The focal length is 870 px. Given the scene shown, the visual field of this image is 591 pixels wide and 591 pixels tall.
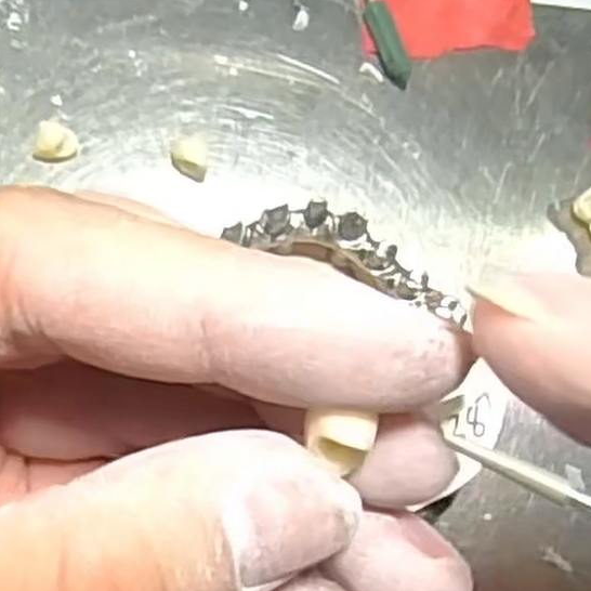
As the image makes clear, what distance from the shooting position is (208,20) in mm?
218

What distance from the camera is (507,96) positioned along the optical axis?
0.225m

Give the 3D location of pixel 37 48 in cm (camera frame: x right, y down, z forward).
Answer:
(-6.2, -5.9, 21.0)

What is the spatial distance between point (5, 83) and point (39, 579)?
0.505ft

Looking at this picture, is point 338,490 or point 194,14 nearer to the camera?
point 338,490

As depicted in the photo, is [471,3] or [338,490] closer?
[338,490]

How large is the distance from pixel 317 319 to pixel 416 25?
15.5 cm

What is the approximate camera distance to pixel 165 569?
0.084m

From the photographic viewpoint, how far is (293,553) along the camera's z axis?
0.307ft

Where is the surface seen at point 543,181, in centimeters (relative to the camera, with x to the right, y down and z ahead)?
(6.1, -2.8, 22.3)

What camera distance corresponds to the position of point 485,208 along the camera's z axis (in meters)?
0.219

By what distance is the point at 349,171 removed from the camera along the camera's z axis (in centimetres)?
21.4

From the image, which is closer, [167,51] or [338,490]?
[338,490]

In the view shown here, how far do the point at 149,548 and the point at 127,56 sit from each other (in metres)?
0.154

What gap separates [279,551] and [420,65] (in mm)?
159

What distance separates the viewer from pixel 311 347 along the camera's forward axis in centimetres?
8.8

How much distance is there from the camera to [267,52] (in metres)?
0.218

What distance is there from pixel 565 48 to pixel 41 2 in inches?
5.13

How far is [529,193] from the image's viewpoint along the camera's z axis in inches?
8.72

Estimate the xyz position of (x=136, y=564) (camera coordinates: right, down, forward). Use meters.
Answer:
(-0.016, 0.027, 0.083)

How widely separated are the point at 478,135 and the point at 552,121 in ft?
0.064
